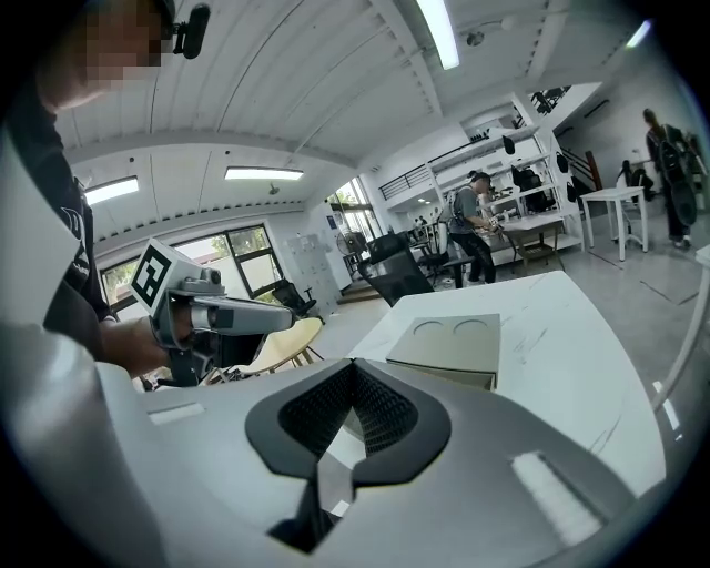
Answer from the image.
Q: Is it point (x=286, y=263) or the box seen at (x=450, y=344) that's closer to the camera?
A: Should be the box seen at (x=450, y=344).
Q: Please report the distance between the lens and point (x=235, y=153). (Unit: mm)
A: 1598 mm, roughly.
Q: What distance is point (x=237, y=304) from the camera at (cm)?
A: Point (x=237, y=304) sits about 14.7 cm away.
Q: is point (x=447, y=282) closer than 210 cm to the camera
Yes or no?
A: no
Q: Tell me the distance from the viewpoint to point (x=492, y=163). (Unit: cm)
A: The depth is 484.6 cm.
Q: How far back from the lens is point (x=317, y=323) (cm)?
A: The depth is 107.2 cm.
